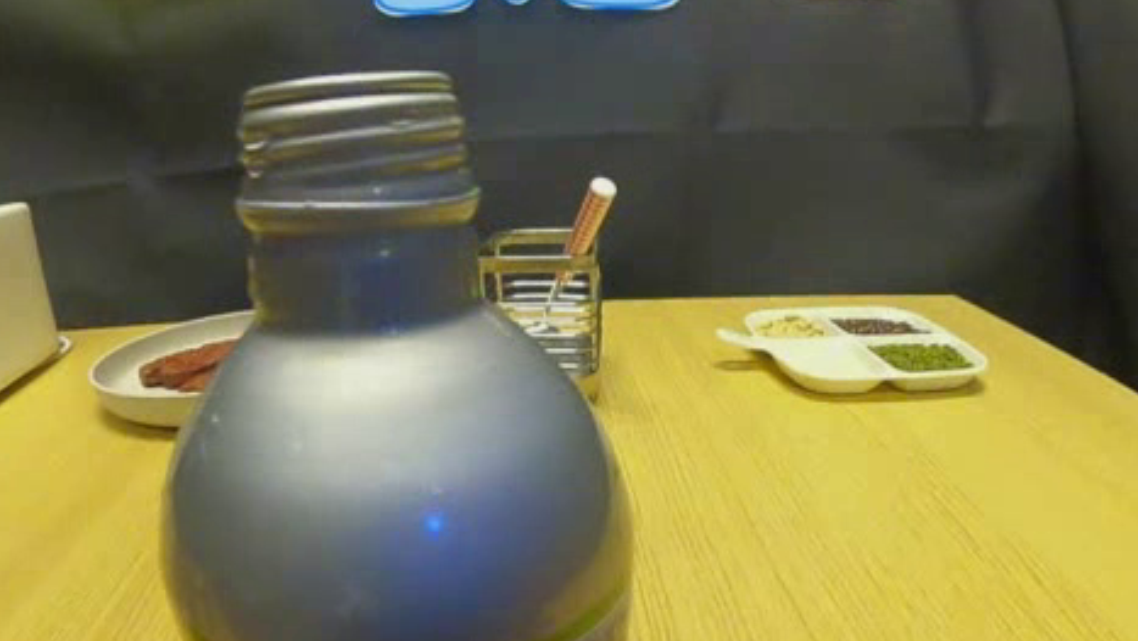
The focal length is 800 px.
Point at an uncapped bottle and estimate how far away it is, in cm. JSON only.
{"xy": [395, 566], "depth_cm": 8.3}
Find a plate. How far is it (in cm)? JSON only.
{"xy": [127, 391], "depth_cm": 47.6}
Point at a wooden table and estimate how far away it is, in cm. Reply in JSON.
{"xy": [1022, 591], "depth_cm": 23.9}
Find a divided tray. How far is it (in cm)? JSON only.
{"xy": [858, 349], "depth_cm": 44.5}
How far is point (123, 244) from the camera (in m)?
0.814
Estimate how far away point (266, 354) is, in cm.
9.4
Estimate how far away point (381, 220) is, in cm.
8.6
